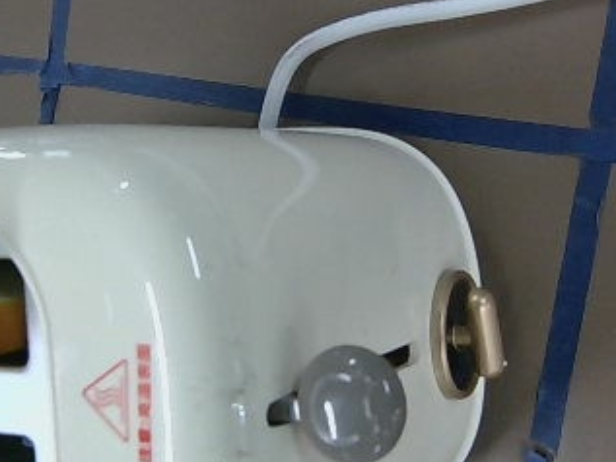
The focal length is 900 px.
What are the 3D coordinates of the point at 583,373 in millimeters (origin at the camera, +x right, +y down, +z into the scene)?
(92, 48, 301)

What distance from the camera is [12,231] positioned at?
0.650 ft

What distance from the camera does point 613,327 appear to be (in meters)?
0.295

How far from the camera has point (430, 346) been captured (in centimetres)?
26.0

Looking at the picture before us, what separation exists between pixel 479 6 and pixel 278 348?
0.167 m

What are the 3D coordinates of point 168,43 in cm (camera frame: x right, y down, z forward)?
(-5.9, -7.9, 37.4)

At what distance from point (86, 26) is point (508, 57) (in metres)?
0.191

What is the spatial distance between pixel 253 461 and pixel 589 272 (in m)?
0.158

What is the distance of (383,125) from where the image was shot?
33.0 centimetres

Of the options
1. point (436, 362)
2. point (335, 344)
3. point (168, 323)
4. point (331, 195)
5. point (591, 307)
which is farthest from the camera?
point (591, 307)

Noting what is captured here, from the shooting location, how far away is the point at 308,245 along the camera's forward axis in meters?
0.213

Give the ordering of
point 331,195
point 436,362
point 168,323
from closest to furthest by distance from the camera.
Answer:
point 168,323 → point 331,195 → point 436,362

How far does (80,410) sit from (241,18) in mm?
206

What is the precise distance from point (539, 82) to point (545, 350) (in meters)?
0.091

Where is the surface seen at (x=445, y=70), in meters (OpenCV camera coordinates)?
(0.049, -0.057, 0.317)

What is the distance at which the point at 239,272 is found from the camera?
191 mm

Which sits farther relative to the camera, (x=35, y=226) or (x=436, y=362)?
(x=436, y=362)

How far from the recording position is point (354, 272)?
22.7 centimetres

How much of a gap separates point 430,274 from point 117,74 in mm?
188

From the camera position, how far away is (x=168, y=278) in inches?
7.24

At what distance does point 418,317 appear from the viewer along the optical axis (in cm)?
25.5

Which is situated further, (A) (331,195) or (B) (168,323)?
(A) (331,195)

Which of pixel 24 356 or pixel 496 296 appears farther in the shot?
pixel 496 296
